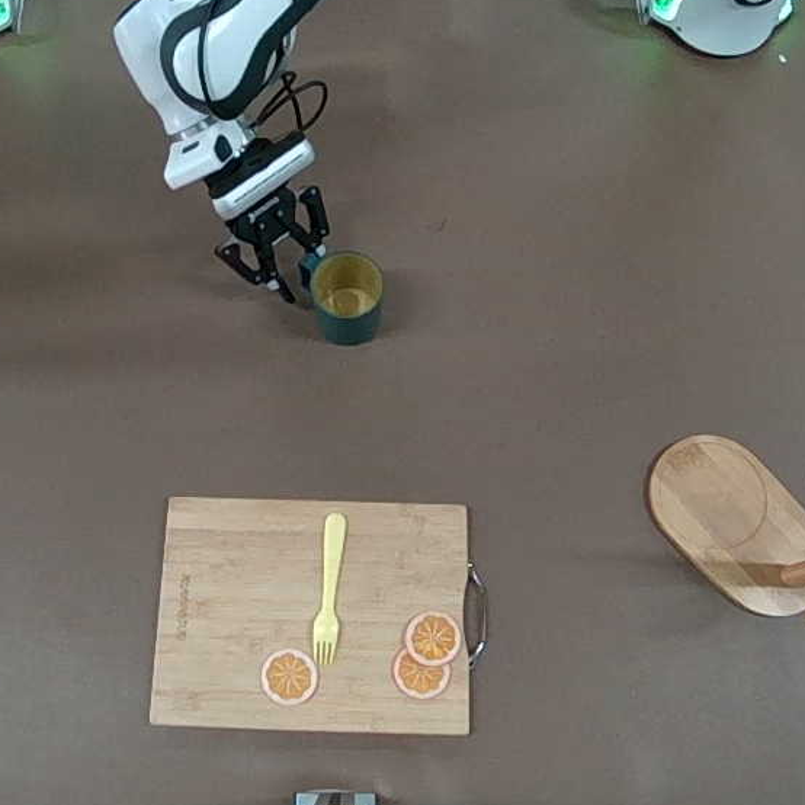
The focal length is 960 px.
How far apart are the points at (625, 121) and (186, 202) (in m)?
0.577
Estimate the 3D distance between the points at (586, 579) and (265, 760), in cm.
39.0
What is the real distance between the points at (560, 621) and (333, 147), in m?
0.638
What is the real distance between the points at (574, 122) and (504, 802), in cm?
81.7
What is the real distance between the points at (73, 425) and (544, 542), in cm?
55.2
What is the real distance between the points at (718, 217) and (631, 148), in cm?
14.0
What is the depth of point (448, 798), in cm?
96.2
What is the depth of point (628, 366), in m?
1.124
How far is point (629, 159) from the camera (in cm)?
122.5
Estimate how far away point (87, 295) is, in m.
1.173
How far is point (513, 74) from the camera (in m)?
1.278
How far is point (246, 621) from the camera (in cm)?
101.3
